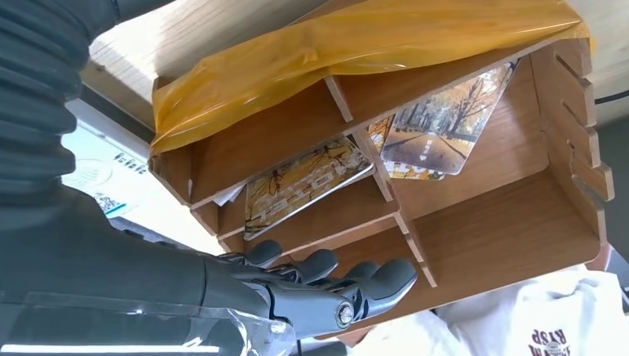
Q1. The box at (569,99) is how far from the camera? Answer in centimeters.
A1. Around 17.3 centimeters.

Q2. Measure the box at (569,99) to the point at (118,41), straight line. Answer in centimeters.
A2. Around 23.9 centimeters.

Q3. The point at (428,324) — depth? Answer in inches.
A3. Around 23.5 inches.

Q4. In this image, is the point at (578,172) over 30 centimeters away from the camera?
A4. No.

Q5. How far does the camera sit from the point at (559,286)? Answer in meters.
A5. Around 0.678 meters.

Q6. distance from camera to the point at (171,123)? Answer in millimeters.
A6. Around 186 millimeters.

